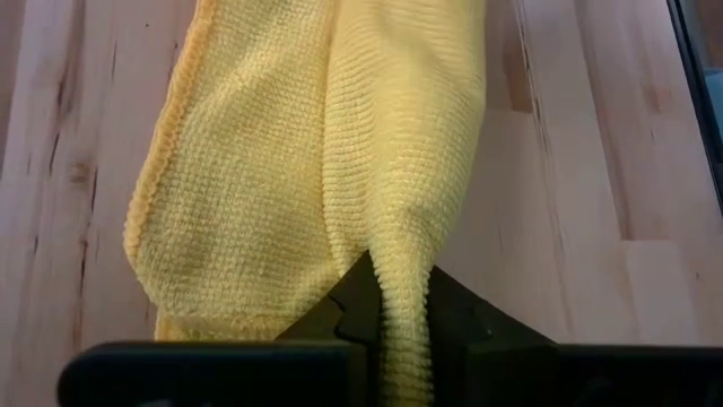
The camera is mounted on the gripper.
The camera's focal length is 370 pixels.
depth from camera for point (289, 127)
Answer in centimeters. Just the number. -> 11.9
Estimate the true distance between point (289, 127) and point (424, 132). Answer in centimeters. Just the number. -> 4.5
I need to know: is point (660, 184) over 30 cm from the camera? -> No.
So how far away from us is point (325, 147) in this picture, in centimeters? Just the number. -> 11.5
Could you tell me how far apart point (660, 184) and point (369, 25) really are, in centimeters? Just the number. -> 14.5
What's the camera depth reading for point (241, 110), in centimeters? Just the number. -> 11.3
How much distance separates the camera from point (369, 25), in centimeters? Just the number. -> 11.9
